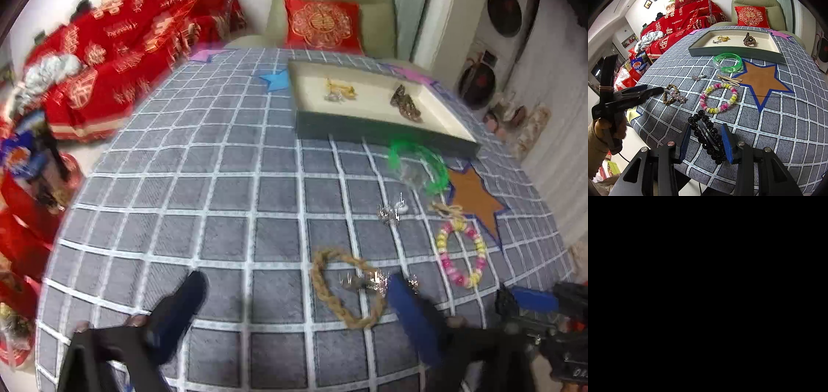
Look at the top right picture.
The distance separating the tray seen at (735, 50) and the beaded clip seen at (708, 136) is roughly 223 millimeters.
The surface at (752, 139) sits 120 millimeters from the camera.
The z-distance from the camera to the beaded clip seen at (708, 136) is 112 millimeters.
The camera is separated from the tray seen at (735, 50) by 214 millimeters.
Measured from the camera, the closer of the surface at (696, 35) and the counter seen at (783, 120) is the counter seen at (783, 120).
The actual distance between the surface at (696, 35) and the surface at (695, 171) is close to 628 millimeters.
